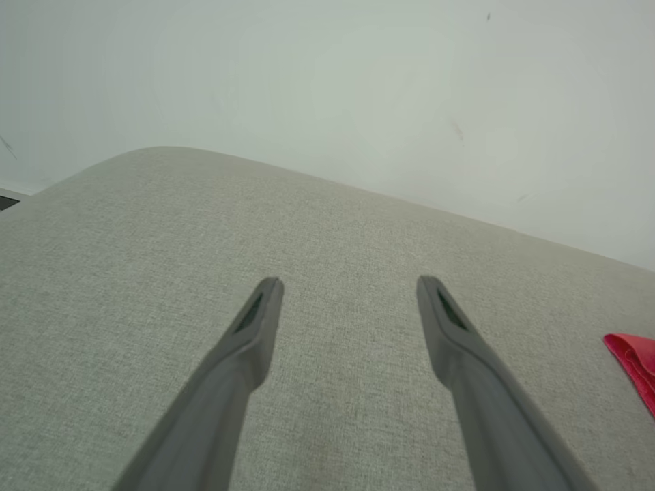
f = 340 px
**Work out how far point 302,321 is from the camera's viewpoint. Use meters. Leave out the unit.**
0.228

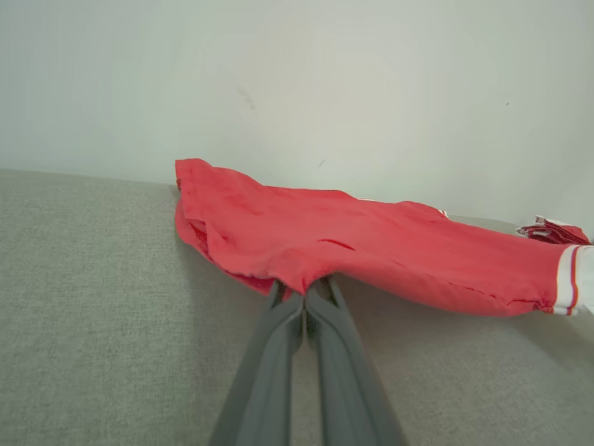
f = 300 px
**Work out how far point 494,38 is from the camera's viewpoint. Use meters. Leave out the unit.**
0.536

